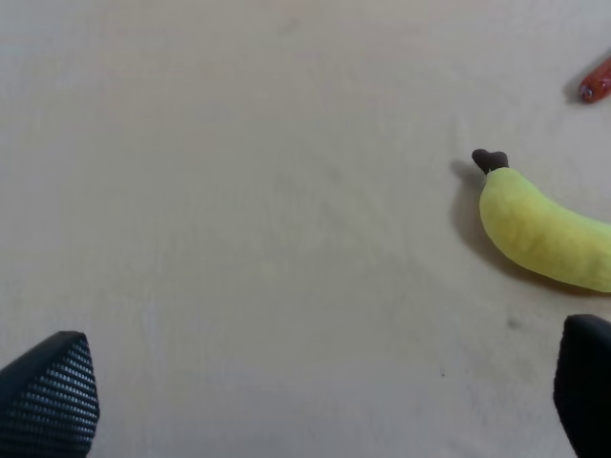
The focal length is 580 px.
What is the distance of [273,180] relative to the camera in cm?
46.1

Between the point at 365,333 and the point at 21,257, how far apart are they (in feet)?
0.802

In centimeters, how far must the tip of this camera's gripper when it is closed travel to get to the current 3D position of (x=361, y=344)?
27.1

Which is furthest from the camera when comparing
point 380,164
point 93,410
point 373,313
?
point 380,164

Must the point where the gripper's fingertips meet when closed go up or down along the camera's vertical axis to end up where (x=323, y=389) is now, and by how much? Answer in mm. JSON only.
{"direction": "down", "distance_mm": 72}

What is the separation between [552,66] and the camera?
21.93 inches

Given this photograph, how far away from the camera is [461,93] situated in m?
0.529

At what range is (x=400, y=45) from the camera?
1.853 ft

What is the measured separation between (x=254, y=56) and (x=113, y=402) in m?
0.334

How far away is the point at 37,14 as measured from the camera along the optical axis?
563mm

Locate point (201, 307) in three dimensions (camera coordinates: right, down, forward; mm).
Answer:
(-72, 52, 395)

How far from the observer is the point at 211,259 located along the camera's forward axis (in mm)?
417

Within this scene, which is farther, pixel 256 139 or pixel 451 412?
pixel 256 139

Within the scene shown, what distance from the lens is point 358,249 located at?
42.8 centimetres

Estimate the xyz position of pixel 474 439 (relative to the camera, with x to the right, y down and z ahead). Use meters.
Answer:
(0.100, 0.126, 0.354)

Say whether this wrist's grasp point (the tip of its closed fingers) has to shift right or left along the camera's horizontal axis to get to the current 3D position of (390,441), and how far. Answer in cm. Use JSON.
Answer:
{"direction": "right", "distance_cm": 4.6}

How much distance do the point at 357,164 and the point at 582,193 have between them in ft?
0.592

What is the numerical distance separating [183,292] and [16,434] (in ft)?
1.021

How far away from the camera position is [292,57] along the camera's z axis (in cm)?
54.7

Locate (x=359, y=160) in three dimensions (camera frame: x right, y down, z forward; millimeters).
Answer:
(42, -57, 478)

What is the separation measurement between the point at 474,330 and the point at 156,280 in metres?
0.220

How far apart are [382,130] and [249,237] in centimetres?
15.7

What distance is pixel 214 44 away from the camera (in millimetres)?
552

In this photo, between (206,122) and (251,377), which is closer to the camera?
(251,377)

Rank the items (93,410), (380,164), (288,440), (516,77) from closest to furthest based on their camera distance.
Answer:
(93,410) → (288,440) → (380,164) → (516,77)

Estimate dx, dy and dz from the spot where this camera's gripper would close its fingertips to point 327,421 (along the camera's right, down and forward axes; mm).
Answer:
(8, 88, 236)

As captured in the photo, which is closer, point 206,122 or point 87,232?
point 87,232
